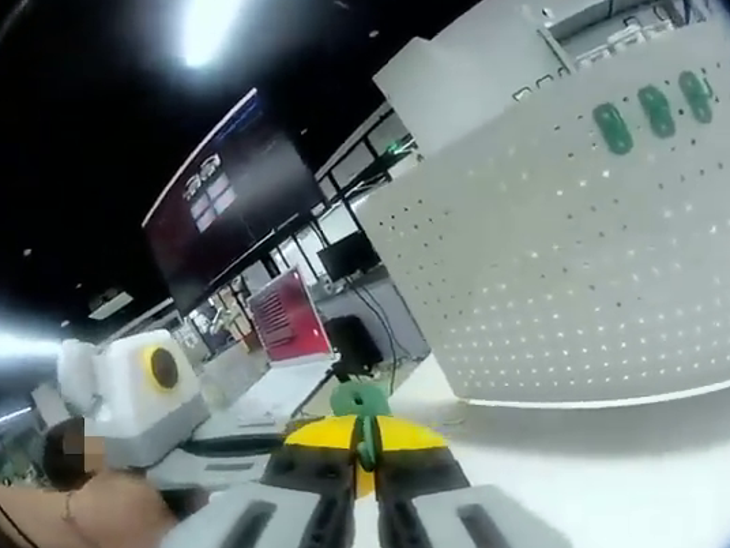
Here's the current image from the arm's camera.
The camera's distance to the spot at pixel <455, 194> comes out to thirty centimetres.
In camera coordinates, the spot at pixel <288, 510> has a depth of four centimetres.
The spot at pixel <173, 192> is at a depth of sixty-seven centimetres.
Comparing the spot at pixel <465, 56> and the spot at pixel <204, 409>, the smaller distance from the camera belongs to the spot at pixel <204, 409>.
